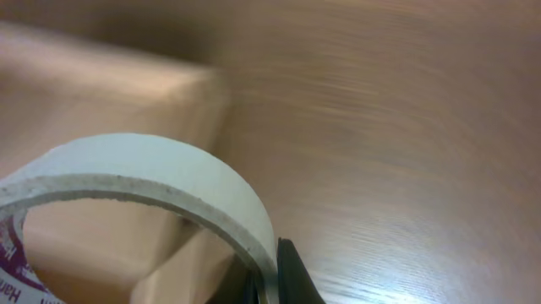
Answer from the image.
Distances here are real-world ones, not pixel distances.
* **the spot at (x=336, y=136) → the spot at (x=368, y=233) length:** 9.4 cm
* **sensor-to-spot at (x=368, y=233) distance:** 25.0 cm
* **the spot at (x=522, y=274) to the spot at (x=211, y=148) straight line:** 29.6 cm
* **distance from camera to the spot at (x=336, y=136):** 24.7 cm
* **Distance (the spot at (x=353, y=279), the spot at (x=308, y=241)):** 5.4 cm
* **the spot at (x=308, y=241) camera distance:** 25.8 cm
